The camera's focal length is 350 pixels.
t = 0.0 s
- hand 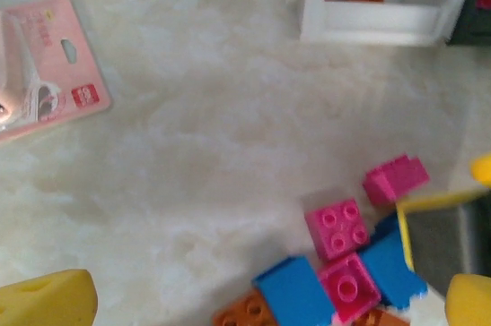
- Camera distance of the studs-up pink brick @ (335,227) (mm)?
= 228
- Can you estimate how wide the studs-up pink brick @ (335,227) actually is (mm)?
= 35
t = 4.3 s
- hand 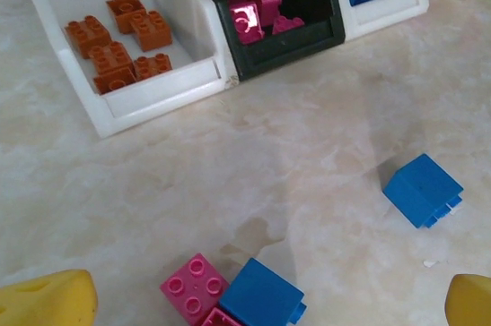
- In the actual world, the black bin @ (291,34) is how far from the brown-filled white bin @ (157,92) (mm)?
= 133
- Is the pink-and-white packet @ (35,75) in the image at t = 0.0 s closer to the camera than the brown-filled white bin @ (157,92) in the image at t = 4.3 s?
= yes
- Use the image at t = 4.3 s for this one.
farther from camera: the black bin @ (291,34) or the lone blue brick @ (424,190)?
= black bin
